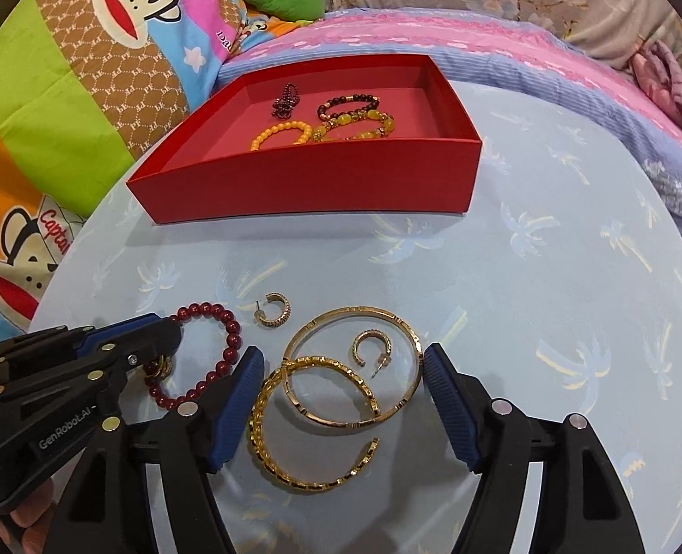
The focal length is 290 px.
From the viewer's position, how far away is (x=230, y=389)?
0.084m

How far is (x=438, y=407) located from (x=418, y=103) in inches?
11.41

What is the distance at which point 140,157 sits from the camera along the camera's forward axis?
319 mm

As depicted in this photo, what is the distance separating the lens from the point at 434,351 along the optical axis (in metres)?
0.106

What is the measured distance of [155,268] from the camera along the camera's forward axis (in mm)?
178

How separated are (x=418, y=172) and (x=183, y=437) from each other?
15.2 cm

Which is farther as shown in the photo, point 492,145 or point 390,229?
point 492,145

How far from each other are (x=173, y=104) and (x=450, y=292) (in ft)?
1.546

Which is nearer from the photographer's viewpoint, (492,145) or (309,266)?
(309,266)

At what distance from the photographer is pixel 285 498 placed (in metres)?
0.092

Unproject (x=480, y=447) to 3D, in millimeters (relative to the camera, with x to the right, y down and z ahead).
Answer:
(37, 46, 60)

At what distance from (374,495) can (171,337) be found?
12.2cm

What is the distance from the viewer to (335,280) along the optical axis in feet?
0.489

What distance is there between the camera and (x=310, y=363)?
0.124m

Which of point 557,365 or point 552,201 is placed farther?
point 552,201

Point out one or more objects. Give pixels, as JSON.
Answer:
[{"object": "small gold hoop earring", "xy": [373, 345]}]

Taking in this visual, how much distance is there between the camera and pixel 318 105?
0.285m

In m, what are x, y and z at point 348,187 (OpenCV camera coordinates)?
(0.004, -0.050, 0.157)
